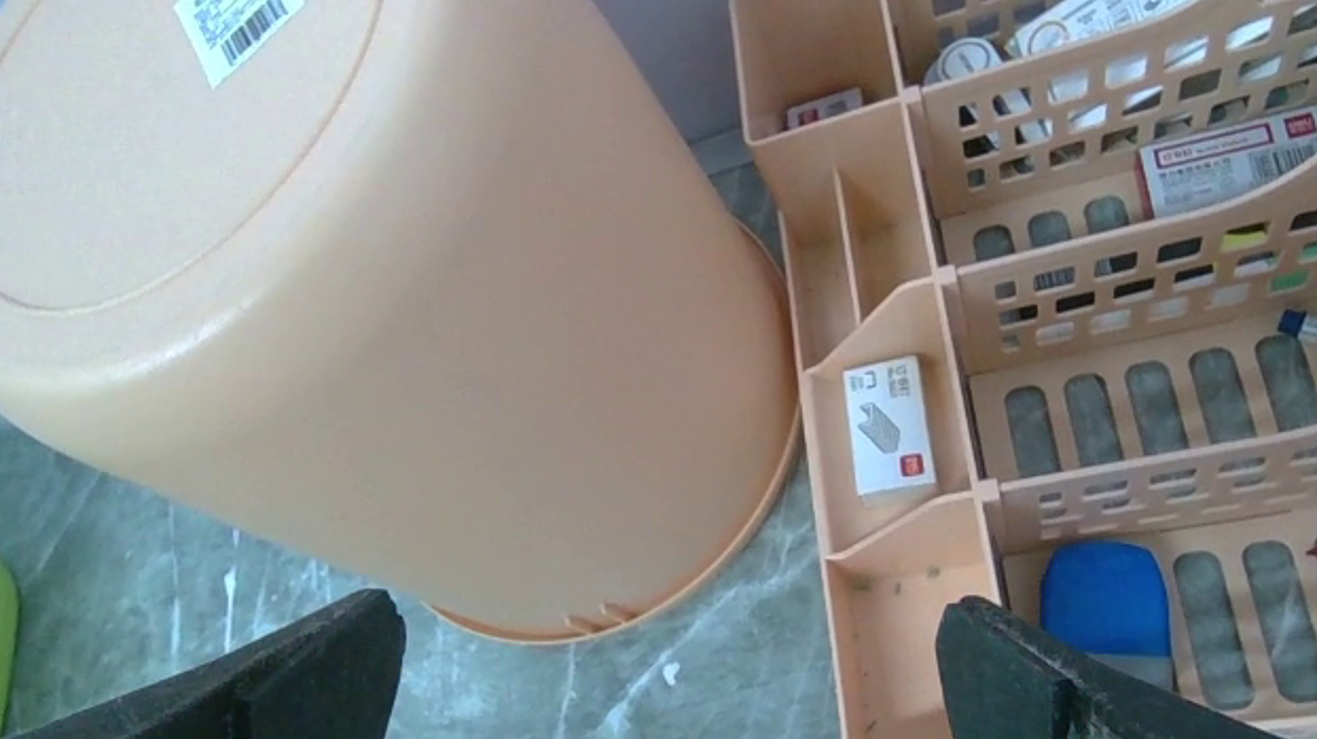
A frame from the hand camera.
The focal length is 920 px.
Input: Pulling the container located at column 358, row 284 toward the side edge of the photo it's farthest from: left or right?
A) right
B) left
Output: A) right
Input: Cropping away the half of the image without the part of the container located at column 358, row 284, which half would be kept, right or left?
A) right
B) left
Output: B) left
